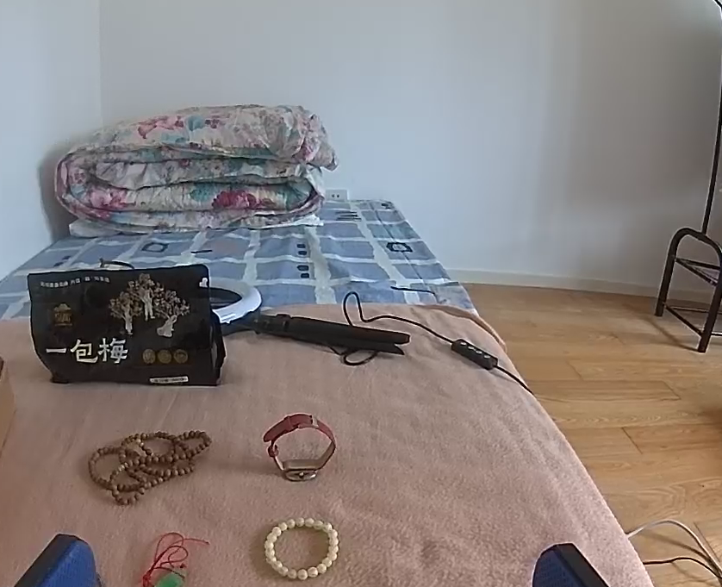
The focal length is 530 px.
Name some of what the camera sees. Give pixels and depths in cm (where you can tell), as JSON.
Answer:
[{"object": "cream bead bracelet", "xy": [301, 547]}, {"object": "red watch", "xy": [299, 448], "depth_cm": 50.0}]

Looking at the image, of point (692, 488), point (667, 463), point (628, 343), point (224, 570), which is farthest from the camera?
point (628, 343)

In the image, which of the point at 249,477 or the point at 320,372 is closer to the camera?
the point at 249,477

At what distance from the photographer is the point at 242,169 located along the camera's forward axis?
4.401ft

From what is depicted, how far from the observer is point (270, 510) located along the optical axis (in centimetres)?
41.5

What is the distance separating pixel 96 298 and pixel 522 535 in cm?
52.2

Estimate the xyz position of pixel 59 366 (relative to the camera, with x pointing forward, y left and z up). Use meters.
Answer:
(0.580, 0.373, -0.080)

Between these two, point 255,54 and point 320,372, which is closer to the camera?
point 320,372

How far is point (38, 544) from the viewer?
342 millimetres

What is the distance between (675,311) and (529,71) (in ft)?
3.512

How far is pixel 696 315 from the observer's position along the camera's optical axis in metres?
1.926

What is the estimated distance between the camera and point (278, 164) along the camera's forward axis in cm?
134.5

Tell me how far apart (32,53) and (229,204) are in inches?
27.97

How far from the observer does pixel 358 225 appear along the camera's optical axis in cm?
149.2

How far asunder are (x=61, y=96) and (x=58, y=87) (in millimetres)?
34

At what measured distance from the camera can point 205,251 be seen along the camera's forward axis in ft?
3.886

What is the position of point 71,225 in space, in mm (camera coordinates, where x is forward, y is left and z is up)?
(1303, 787, 215)

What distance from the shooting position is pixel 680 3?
1709 mm
